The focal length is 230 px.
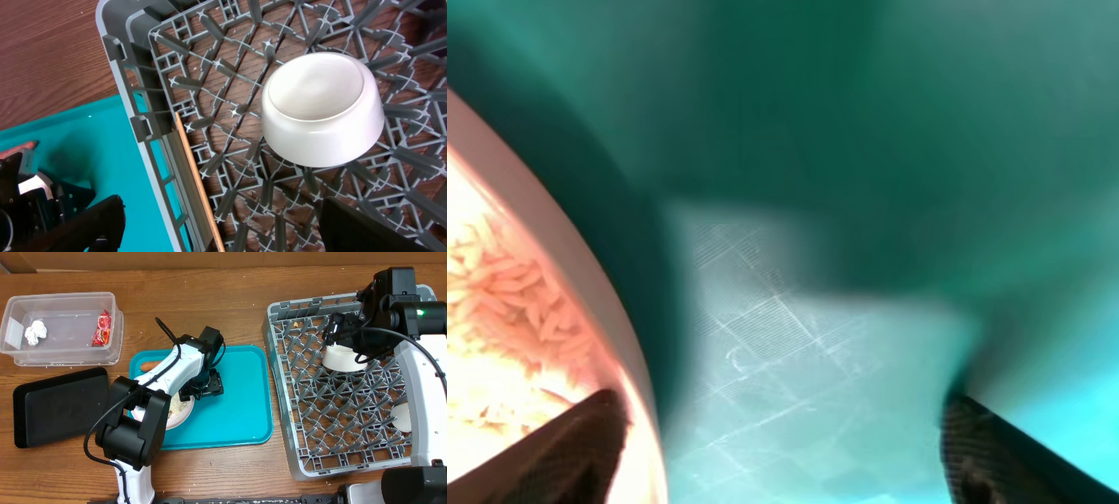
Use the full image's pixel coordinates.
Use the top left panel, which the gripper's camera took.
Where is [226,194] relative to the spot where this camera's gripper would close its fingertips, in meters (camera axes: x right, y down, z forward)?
(0.007, 0.057, 0.206)

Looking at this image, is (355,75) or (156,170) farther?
(156,170)

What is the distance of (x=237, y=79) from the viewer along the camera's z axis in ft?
1.038

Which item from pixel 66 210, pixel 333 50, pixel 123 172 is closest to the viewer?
pixel 333 50

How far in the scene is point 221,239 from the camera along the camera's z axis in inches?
12.69

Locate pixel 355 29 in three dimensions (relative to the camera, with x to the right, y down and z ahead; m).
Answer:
(0.158, -0.113, 0.265)

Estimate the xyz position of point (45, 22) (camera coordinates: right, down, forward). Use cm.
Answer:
(-30.2, -17.7, 38.6)

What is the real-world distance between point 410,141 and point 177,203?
30.5 centimetres

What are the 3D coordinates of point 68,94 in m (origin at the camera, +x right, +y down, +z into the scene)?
(-0.264, -0.053, 0.388)

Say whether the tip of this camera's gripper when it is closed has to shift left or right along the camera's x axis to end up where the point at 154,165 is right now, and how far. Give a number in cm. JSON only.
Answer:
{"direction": "left", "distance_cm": 7.3}

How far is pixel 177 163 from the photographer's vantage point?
11.58 inches

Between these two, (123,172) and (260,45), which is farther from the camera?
(123,172)

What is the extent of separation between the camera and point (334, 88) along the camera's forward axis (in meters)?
0.195

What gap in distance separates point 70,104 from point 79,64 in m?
0.071

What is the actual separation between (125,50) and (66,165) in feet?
0.878

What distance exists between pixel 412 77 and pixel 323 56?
0.141 meters

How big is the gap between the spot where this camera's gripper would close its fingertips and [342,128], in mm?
133

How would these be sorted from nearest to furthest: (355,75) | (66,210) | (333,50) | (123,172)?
1. (355,75)
2. (333,50)
3. (66,210)
4. (123,172)

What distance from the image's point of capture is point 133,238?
38.3cm

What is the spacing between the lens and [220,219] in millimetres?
245

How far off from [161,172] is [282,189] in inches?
7.13

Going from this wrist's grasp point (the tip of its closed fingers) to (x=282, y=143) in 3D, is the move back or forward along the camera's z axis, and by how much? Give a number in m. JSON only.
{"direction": "forward", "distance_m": 0.116}

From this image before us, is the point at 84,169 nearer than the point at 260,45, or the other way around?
the point at 260,45

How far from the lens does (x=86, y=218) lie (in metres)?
0.071

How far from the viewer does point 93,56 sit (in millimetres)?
370

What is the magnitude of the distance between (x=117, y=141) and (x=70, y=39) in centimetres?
19.0

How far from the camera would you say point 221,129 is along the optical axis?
32.1cm
